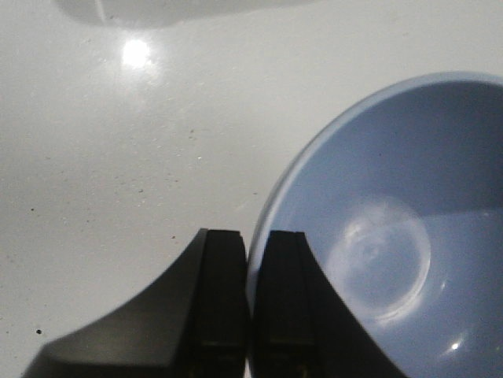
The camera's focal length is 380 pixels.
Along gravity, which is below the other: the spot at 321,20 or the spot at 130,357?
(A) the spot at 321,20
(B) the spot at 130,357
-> A
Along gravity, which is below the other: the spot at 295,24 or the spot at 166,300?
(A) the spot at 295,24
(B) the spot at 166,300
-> A
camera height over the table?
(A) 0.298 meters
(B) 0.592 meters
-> A
